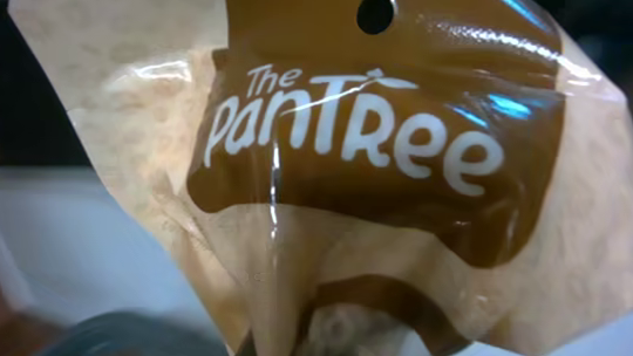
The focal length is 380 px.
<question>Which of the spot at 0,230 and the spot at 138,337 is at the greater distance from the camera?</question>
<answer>The spot at 0,230.</answer>
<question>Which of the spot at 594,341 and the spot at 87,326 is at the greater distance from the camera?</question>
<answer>The spot at 87,326.</answer>
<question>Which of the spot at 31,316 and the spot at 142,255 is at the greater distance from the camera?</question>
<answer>The spot at 31,316.</answer>
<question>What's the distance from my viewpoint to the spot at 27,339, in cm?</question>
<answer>84.6 centimetres.</answer>
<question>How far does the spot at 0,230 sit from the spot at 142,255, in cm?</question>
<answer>50.7 centimetres.</answer>
